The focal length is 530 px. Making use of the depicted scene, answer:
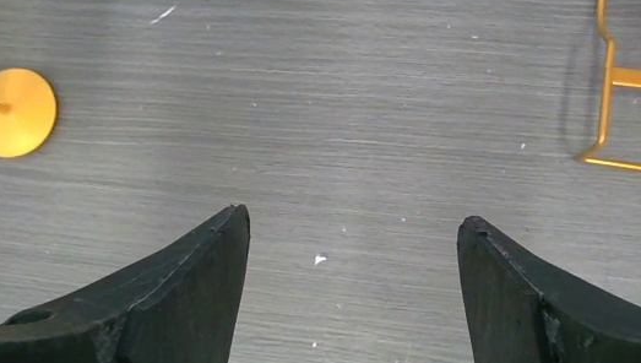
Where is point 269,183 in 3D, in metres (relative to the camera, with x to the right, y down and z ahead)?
(-0.039, 0.001, 0.414)

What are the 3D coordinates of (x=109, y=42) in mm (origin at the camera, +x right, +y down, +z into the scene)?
(-177, -117, 456)

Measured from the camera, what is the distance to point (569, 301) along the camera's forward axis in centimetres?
8.3

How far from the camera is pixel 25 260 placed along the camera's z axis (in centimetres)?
44.8

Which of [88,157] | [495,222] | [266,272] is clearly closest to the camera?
[495,222]

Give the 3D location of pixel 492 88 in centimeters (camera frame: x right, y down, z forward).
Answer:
(12.9, -7.0, 38.8)

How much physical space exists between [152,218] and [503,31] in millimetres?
309

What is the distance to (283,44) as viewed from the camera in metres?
0.425

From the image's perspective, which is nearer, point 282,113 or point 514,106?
point 514,106

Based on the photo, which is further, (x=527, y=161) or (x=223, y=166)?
(x=223, y=166)

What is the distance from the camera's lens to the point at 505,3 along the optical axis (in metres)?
0.393

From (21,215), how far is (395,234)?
0.307m

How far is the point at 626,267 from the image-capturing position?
0.356 m

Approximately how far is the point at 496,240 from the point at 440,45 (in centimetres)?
31.1

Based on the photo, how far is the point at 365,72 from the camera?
0.409 meters

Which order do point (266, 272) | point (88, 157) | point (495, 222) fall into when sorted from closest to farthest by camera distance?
point (495, 222) → point (266, 272) → point (88, 157)

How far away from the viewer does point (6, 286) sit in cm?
44.8

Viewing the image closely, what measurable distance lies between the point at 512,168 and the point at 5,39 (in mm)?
441

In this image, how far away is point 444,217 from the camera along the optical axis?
1.262ft

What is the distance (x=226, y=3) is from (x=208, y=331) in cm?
37.3

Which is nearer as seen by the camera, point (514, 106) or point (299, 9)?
point (514, 106)

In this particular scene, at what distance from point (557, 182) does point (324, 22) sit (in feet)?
0.710

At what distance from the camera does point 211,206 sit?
1.382 feet
